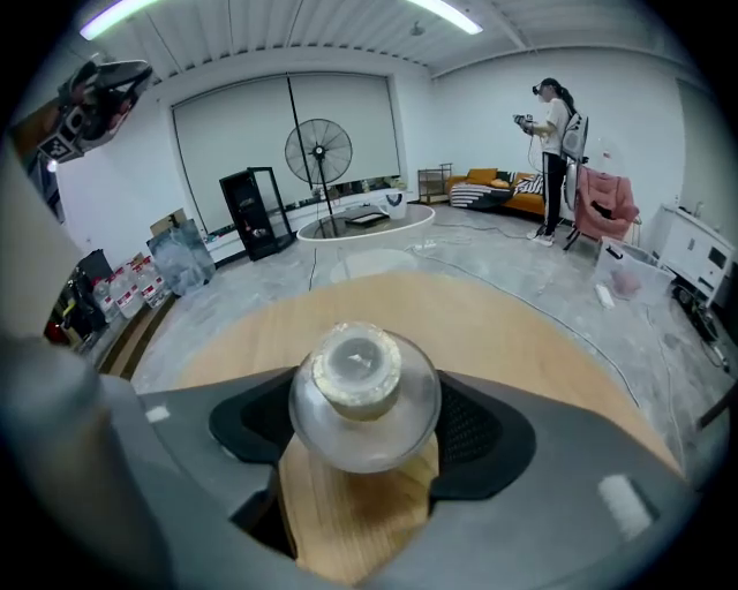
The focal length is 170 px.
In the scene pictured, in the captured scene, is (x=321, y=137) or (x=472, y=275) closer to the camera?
(x=472, y=275)

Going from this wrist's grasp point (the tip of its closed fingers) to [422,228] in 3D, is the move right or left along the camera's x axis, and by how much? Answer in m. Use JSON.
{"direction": "right", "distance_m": 0.186}

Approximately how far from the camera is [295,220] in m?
2.513

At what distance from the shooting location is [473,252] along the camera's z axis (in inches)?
50.30

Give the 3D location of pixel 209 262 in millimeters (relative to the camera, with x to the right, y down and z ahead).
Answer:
(-2327, -409, 2011)

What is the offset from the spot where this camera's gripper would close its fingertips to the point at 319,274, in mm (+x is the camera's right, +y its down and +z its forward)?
(-393, -179, 1299)

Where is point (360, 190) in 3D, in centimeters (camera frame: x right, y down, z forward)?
(-15.0, -182.3, 294.1)

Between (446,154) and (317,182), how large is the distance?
9.450 feet

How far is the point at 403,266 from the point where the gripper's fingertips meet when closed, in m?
0.781

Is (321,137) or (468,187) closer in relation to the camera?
(321,137)

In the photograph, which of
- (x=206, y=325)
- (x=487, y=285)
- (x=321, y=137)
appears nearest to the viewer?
(x=487, y=285)

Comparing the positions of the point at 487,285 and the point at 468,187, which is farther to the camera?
the point at 468,187

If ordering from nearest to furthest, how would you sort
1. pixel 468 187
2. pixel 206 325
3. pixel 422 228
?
pixel 422 228 → pixel 206 325 → pixel 468 187

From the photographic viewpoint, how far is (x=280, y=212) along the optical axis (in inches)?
86.36

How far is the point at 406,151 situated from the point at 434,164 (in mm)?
763

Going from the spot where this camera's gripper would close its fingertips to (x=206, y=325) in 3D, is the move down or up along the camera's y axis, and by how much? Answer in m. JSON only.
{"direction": "down", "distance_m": 0.224}

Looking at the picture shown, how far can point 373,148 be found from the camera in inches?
102.85

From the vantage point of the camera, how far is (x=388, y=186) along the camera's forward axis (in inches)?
123.22

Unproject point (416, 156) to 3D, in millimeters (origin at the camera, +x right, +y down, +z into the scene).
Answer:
(941, -2614, 2846)

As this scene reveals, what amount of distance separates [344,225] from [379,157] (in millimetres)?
3000

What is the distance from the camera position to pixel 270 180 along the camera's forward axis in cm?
188.1

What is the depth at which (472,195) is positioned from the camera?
2.408 m

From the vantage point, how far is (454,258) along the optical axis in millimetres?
1241

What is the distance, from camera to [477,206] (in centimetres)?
238.7

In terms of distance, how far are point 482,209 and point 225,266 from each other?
412.6cm

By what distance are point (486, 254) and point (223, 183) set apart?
2.775 m

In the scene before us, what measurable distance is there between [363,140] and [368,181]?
29.53 inches
